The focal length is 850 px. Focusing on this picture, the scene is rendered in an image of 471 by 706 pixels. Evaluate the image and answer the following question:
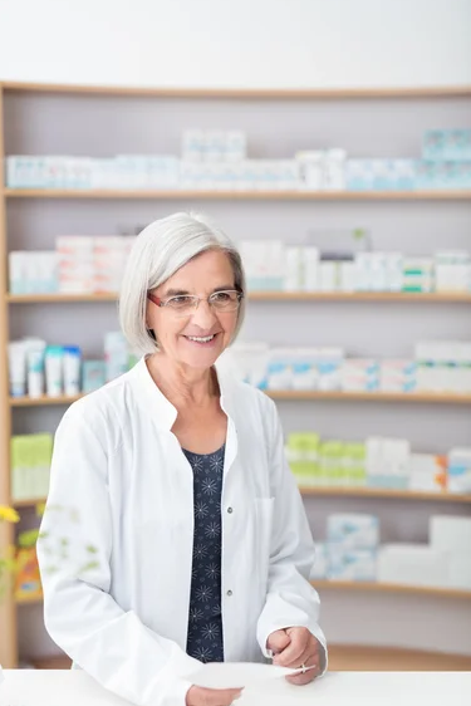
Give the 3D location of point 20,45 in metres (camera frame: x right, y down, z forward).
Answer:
(-1.08, -1.54, 4.27)

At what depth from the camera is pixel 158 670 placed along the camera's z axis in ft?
5.19

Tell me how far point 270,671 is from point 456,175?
305 centimetres

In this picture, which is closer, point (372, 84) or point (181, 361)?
point (181, 361)

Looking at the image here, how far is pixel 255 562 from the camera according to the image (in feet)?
6.32

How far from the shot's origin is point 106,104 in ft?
14.2

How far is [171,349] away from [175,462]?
0.26m

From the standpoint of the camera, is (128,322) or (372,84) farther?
(372,84)

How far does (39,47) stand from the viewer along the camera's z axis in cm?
428

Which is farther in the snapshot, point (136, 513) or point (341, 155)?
point (341, 155)

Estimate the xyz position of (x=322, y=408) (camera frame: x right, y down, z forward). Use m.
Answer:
(0.45, 0.29, 4.42)

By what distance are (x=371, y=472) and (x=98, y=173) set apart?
76.6 inches

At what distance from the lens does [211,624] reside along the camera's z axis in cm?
191

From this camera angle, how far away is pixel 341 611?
4520 mm

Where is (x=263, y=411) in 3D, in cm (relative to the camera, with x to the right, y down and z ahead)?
(7, 15, 211)

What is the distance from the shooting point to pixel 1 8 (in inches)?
167

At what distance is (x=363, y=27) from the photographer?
431 cm

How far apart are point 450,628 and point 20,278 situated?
2.84 m

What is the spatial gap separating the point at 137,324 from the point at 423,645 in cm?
324

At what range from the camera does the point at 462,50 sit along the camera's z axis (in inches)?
169

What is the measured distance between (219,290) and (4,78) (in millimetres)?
2895
